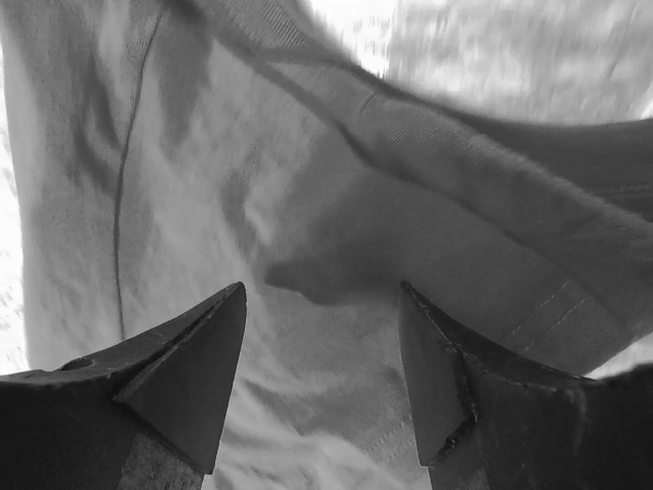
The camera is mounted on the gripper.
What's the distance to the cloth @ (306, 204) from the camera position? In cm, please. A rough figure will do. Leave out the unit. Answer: 14
